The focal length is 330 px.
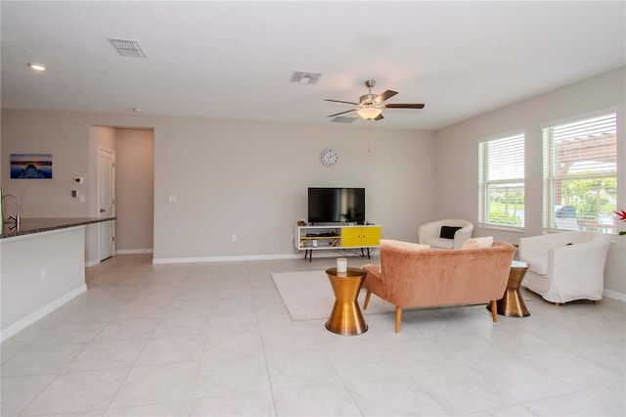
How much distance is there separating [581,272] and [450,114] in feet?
11.2

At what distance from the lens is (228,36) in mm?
3197

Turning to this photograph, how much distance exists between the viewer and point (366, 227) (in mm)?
6578

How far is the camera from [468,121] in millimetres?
6512

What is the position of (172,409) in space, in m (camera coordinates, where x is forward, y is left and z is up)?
(1.91, 0.80, -1.15)

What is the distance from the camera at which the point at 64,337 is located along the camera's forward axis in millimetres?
2908

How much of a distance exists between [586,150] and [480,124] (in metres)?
2.02

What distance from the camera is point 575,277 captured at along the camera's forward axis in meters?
3.80

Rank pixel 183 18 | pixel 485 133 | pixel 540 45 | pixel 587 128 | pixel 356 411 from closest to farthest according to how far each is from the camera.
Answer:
1. pixel 356 411
2. pixel 183 18
3. pixel 540 45
4. pixel 587 128
5. pixel 485 133

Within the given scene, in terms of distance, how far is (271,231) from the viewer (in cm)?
671

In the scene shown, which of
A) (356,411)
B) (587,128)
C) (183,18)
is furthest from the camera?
(587,128)

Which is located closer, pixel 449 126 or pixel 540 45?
pixel 540 45

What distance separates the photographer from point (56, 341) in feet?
9.27

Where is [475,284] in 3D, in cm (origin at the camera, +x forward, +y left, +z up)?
(305, -149, -69)

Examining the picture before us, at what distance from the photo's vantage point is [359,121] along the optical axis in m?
6.70

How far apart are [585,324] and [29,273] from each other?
540 cm

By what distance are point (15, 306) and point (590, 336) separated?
5.13 m

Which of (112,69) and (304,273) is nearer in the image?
(112,69)

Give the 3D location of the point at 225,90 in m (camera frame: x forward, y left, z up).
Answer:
(4.78, 1.25, 1.68)

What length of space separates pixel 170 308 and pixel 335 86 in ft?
11.3

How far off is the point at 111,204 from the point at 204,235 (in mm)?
2228

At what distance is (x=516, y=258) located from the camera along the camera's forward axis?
17.9 feet

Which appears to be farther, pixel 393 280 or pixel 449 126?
pixel 449 126
